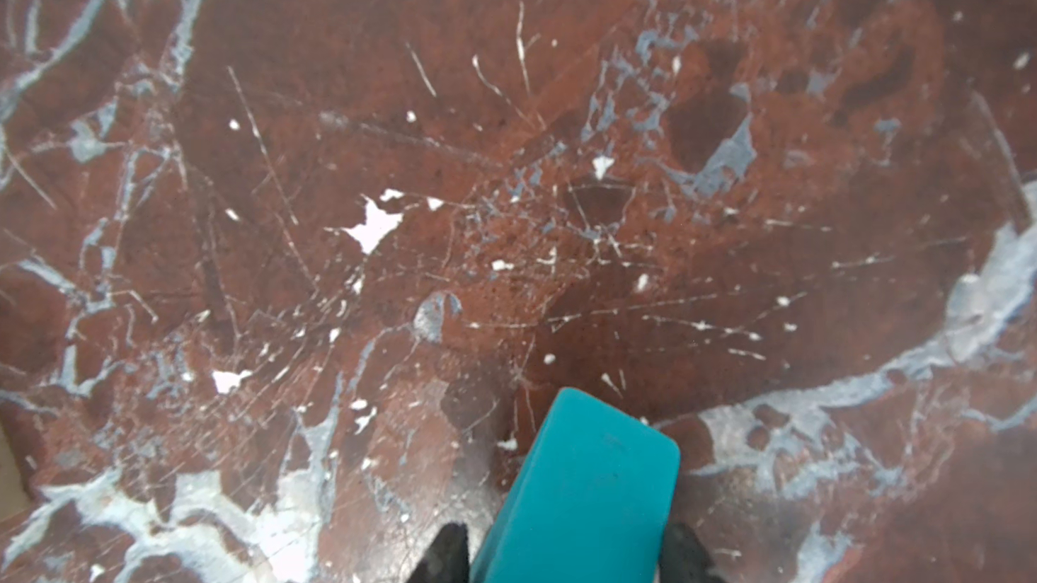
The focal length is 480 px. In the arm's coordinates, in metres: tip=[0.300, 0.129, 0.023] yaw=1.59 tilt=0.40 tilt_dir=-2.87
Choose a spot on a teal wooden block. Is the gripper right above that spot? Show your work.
Teal wooden block: pixel (564, 565)
Where the gripper would land: (553, 546)
Offset right in the image ≈ 0.003 m
Offset up in the image ≈ 0.003 m
Image right, in the arm's axes = (cos(yaw), sin(yaw)) = (cos(1.59), sin(1.59)) = (-0.019, 1.000)
Image up, in the arm's axes = (-sin(yaw), cos(yaw)) = (-1.000, -0.019)
Move = offset right × image right + offset up × image up = 0.003 × (-0.019, 1.000) + 0.003 × (-1.000, -0.019) = (-0.003, 0.003) m
Target = tip + move = (0.300, 0.129) + (-0.003, 0.003) = (0.297, 0.132) m
Distance to move = √((-0.003)² + 0.003²) = 0.004 m
Lined up (within 0.02 m)? 0.004 < 0.02, so yes
